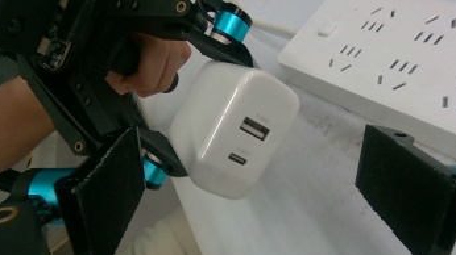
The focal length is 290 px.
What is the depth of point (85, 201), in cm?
7.2
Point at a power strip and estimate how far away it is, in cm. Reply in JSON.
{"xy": [401, 59], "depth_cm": 19.2}
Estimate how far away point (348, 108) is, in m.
0.225
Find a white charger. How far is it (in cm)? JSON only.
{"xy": [239, 109], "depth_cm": 9.9}
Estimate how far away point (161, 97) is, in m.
0.389
